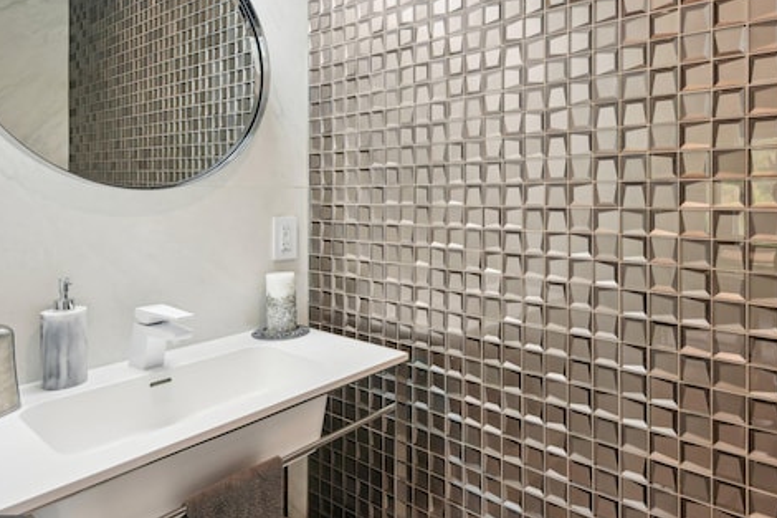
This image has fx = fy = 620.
Now determine: point [371, 187] or the chrome faucet, which is farther from the camera? Reply in plain English.
From the camera's viewpoint, the farther of point [371, 187] and the chrome faucet is point [371, 187].
How far apart, point to point, are the soap dispenser at [63, 341] and the sink basin at [159, 399]? Reply in plain English.
The vector from the soap dispenser at [63, 341] to the sink basin at [159, 399] has a length of 19.3 cm.
The candle holder at [280, 308]: how much farther than the soap dispenser at [63, 341]? Reply in plain English.
The candle holder at [280, 308] is more remote from the camera than the soap dispenser at [63, 341] by 31.6 cm.
Estimate the true distance between the round mirror at [104, 38] and the chrome faucet at [156, 335]. Reply in plain English.
The vector from the round mirror at [104, 38] to the chrome faucet at [156, 335] has a length of 57.0 cm.
